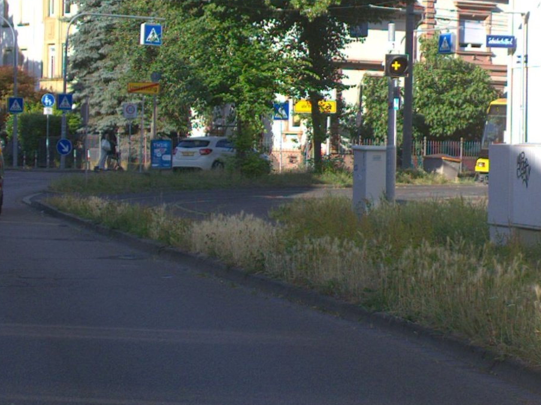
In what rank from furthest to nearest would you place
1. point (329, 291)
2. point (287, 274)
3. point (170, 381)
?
point (287, 274) > point (329, 291) > point (170, 381)

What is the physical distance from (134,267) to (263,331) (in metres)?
8.50

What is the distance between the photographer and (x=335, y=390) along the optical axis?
40.3ft

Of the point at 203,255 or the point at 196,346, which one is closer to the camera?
the point at 196,346

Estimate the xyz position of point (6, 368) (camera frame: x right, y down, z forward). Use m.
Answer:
(-1.76, 1.10, 13.76)

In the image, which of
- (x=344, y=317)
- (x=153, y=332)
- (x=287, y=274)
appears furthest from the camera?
(x=287, y=274)

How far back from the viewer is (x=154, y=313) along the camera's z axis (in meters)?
17.7

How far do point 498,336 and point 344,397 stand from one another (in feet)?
7.23

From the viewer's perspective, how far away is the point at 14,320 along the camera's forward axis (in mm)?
16981

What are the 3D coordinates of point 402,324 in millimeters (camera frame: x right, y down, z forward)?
(1010, 930, 15727)

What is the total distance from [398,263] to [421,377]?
15.2 ft

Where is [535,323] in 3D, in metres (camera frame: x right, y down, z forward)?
(1.67, 0.76, 12.92)

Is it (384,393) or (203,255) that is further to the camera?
(203,255)

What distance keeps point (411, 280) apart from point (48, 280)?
6190 millimetres

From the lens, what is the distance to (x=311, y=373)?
43.2 feet

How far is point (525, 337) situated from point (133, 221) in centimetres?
1944

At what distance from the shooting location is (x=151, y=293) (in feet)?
65.9

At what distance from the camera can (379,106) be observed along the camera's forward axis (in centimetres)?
7292

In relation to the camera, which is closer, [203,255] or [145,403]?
[145,403]

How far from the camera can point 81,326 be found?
1656 centimetres

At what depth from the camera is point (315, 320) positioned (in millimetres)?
16898

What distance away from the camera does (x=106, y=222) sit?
35.0m

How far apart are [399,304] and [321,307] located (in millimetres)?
1998
